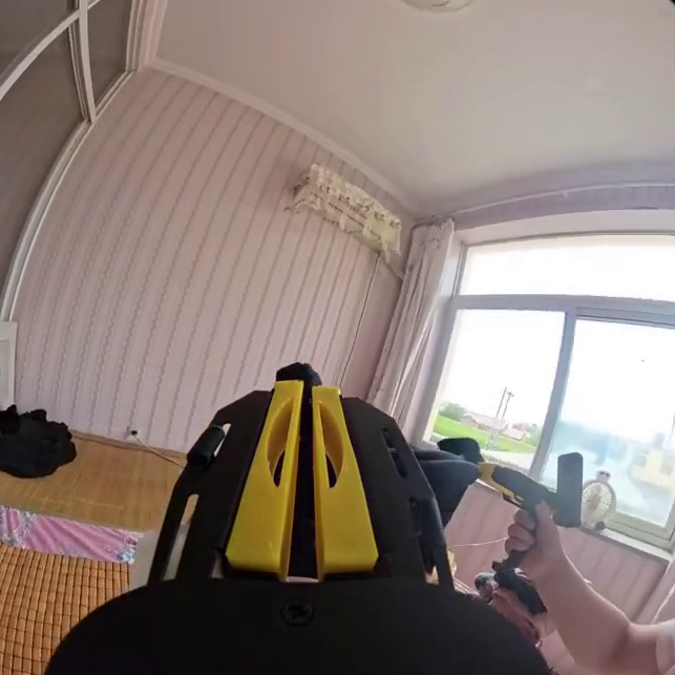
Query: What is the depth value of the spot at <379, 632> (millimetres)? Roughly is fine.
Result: 36
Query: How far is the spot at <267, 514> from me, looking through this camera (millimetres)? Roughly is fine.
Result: 62
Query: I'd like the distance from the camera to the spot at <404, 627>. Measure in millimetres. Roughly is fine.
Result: 37
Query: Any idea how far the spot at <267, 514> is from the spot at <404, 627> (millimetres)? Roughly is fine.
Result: 41
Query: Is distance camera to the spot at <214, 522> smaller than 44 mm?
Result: no
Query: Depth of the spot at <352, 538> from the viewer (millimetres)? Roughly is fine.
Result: 59
